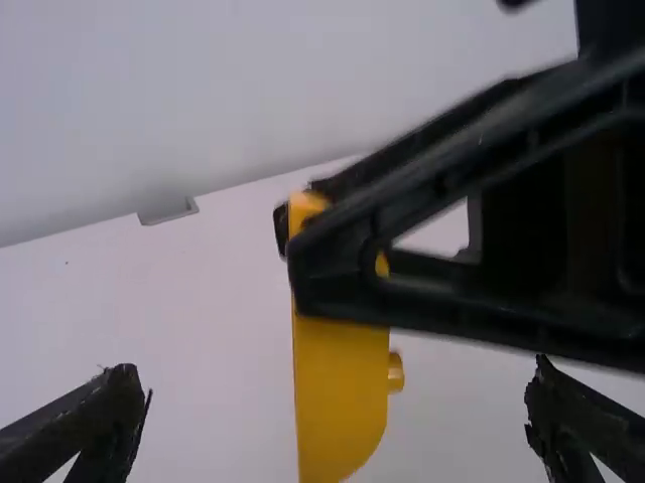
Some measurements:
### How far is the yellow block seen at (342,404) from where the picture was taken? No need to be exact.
approx. 9 centimetres

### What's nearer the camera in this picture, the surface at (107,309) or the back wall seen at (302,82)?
the surface at (107,309)

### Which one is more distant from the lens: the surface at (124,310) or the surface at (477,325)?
the surface at (124,310)

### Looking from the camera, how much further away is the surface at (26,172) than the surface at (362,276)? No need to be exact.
approx. 32 centimetres

